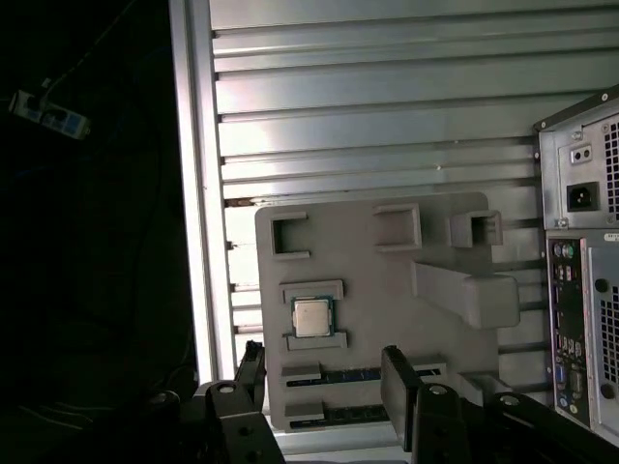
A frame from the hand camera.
[request] Range to the spot at (348, 398)? [inches] Spell it out.
[reply] fourteen inches
[request] Say the depth of the cpu seen at (310, 317). [inches] Spell it out.
[reply] thirteen inches
[request] Judging from the image, how far is the spot at (205, 359) from the cpu seen at (310, 317)? [inches] Spell it out.
[reply] four inches
[request] I'd like the distance from the camera to the spot at (494, 268). [inches] Spell it out.
[reply] fourteen inches
[request] The spot at (100, 312) or the spot at (479, 385): which one is nearer the camera?
[reply] the spot at (479, 385)
[request] How far into the scene is the holder seen at (372, 290), counting from the camera? [inches] Spell it out.
[reply] fourteen inches
[request] Give me the range from the camera to the spot at (490, 107). [inches] Spell it out.
[reply] fourteen inches
[request] Where along the depth axis is the spot at (205, 359), counting from the camera? [inches] Spell it out.
[reply] fourteen inches
